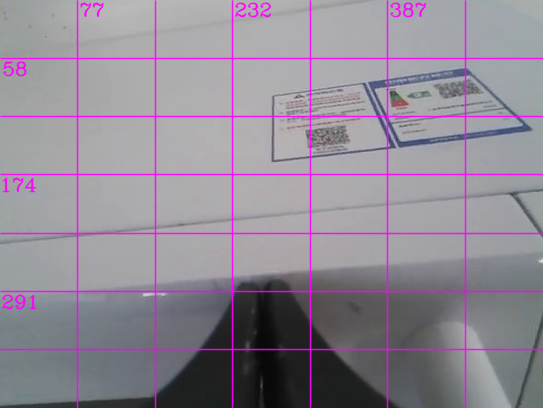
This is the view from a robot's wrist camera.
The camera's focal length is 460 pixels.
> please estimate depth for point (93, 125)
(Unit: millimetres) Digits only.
223
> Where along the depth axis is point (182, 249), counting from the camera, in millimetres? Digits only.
133
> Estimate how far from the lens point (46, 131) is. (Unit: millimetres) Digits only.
225
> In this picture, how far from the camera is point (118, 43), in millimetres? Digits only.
362
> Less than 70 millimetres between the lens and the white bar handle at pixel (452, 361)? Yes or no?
No
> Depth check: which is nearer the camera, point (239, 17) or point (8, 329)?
point (8, 329)
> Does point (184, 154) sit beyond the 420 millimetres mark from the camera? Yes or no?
No
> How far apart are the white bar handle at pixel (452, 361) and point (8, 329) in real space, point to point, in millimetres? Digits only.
120
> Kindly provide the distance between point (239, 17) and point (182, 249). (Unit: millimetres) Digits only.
305
